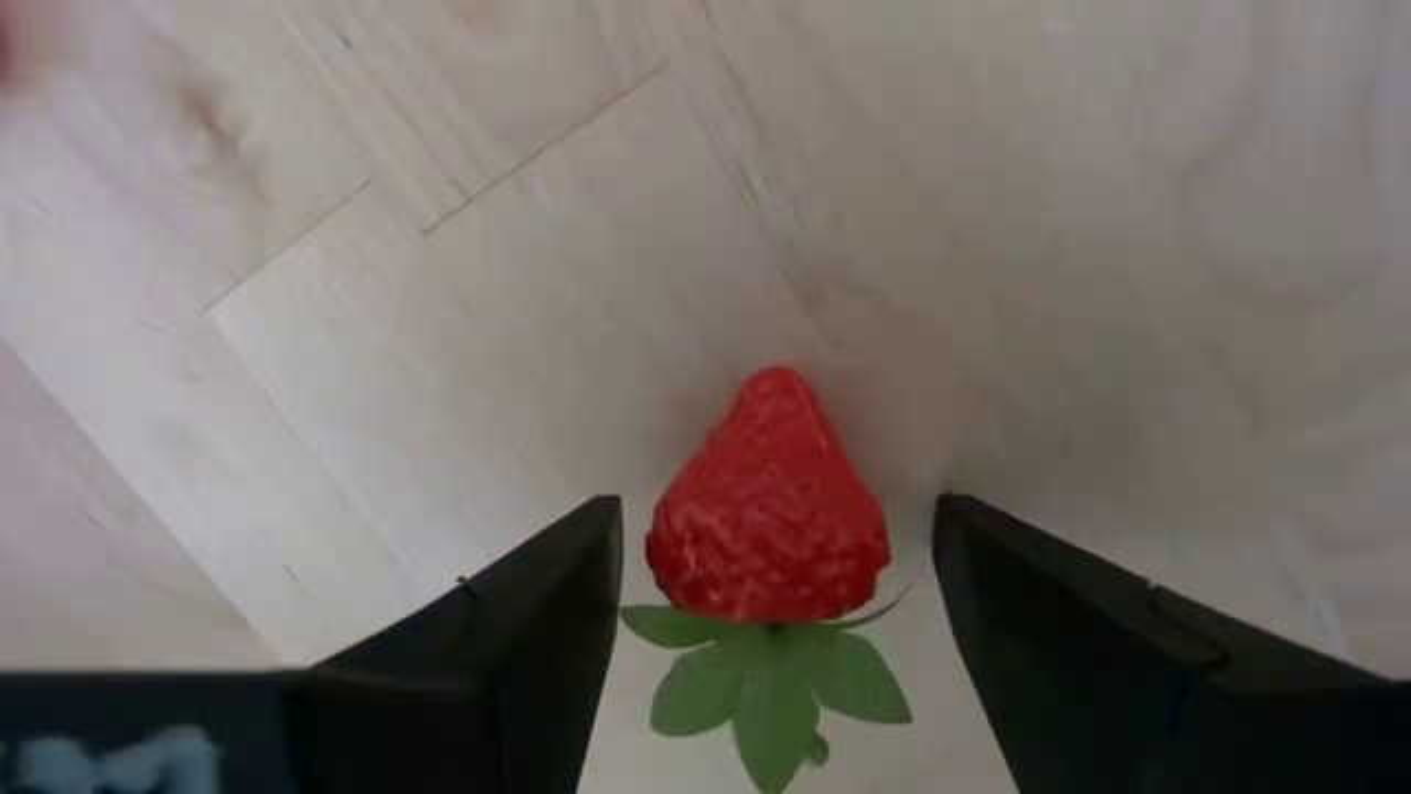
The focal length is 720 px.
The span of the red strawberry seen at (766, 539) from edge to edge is 0.031 m.
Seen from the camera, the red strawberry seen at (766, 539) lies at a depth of 0.093 m.
